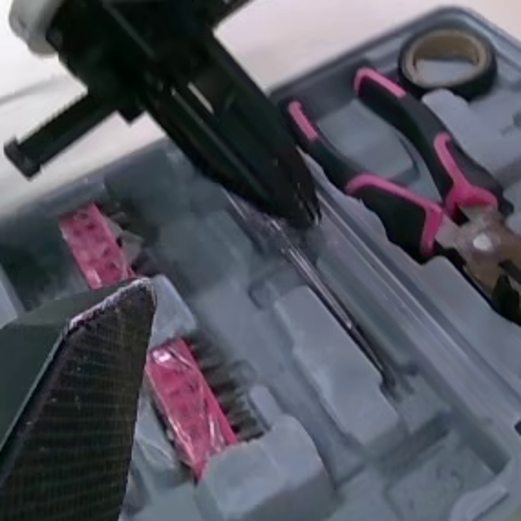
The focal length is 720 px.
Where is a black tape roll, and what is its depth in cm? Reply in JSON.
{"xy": [435, 44], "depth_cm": 33.6}
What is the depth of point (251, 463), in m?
0.214
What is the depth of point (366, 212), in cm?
27.2
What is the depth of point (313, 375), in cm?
23.3
